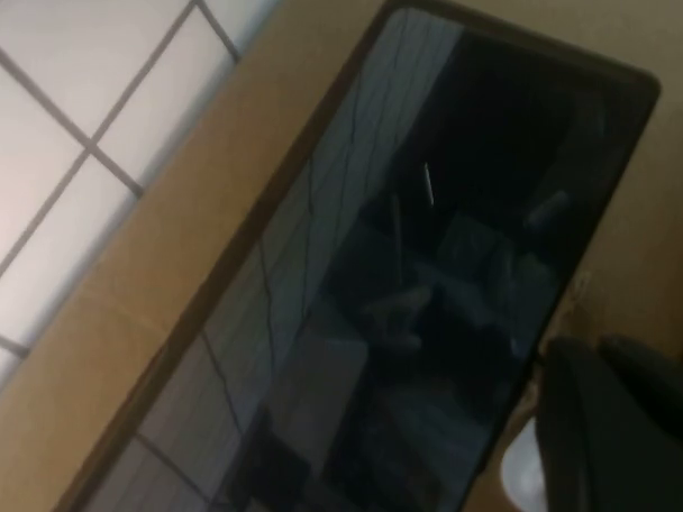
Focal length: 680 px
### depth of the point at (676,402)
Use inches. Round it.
Depth: 3 in.

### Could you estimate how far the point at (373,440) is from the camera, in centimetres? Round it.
The depth is 16 cm.

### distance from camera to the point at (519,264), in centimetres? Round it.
Depth: 17 cm.

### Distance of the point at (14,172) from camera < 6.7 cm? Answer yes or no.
no

